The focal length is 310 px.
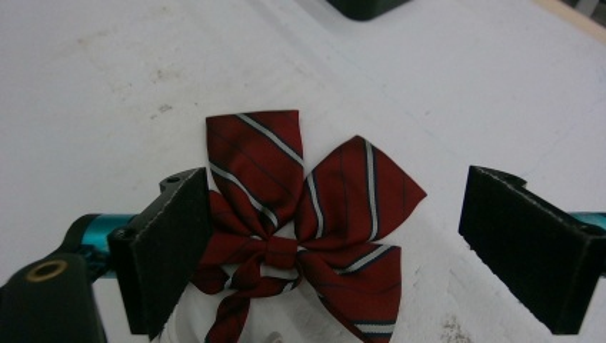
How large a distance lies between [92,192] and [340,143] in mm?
157

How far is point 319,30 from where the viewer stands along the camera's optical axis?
0.856 ft

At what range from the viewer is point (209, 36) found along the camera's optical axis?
0.821ft

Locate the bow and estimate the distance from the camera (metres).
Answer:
(315, 207), 0.182 metres

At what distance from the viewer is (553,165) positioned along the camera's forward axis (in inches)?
8.37

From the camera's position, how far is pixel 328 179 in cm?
18.8

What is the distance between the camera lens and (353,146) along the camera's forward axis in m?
0.201

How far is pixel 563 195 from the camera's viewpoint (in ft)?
0.663

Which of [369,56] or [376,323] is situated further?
[369,56]

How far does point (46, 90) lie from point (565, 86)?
15.46 inches

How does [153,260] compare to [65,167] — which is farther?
[65,167]

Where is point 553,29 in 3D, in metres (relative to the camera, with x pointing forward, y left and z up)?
(0.281, -0.228, 0.129)

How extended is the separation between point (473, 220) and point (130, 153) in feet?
0.635

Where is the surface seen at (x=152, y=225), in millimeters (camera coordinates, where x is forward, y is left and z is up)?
(68, 33, -12)

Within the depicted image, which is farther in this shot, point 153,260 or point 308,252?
point 308,252

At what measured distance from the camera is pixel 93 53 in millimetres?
234

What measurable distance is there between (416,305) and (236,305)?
0.312ft

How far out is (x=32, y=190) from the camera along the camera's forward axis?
18.3 centimetres
